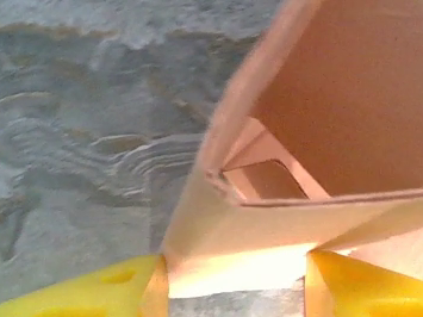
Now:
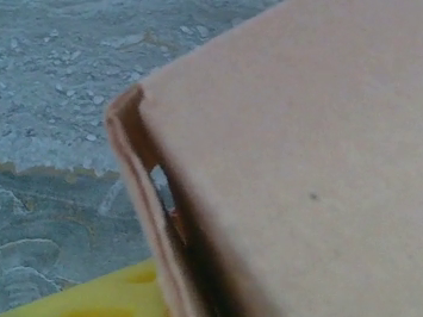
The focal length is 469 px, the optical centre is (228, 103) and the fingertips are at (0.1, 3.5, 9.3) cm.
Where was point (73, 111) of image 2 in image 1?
out of view
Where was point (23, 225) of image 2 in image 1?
[17, 80]
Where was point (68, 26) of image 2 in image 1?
out of view
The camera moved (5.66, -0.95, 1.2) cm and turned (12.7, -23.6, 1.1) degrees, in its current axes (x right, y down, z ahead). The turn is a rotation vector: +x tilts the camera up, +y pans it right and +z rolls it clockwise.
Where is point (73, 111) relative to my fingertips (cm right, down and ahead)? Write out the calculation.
Same point in image 1: out of view, so can't triangulate
Estimated depth ~ 15.0 cm
Right of the camera = (x - centre x) * depth / focal length = (73 - 228) * 15.0 / 469 = -5.0 cm
Down from the camera = (y - centre y) * depth / focal length = (111 - 103) * 15.0 / 469 = 0.3 cm
From the fingertips = (right, down, depth) - fingertips = (-5.0, 0.3, 15.0) - (0.1, 3.5, 9.3) = (-5.1, -3.2, 5.7) cm
Between the fingers? no
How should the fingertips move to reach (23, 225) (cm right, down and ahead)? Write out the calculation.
Same point in image 1: (17, 80)
Lens distortion: small
Without the rotation = (17, 80) rotated by (-12.7, 23.6, -1.1) degrees = (223, 186)
Shift in x = 223 - 23 = 200 px
Pixels from centre = 223 - 228 = -5 px
Depth = (focal length * move right - pixels from centre * move ahead) / shift = (469 * 5.66 - (-5) * 1.2) / 200 = (2654.54 - (-6)) / 200 = 2660.54 / 200 = 13.3 cm
Right of the camera = (x - centre x) * depth / focal length = (23 - 228) * 13.3 / 469 = -5.8 cm
Down from the camera = (y - centre y) * depth / focal length = (225 - 103) * 13.3 / 469 = 3.5 cm
From the fingertips = (right, down, depth) - fingertips = (-5.8, 3.5, 13.3) - (0.1, 3.5, 9.3) = (-5.9, 0.0, 4.0) cm
Between the fingers? no
